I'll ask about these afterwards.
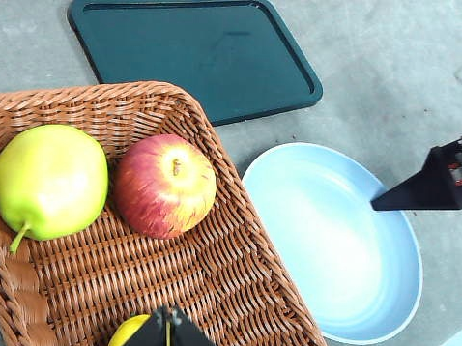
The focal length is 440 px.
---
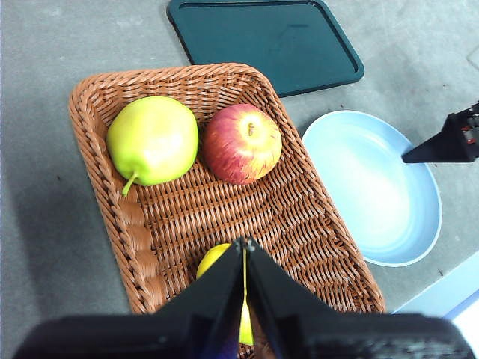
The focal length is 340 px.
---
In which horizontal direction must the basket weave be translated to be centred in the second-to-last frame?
right
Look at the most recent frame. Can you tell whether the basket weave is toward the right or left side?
left
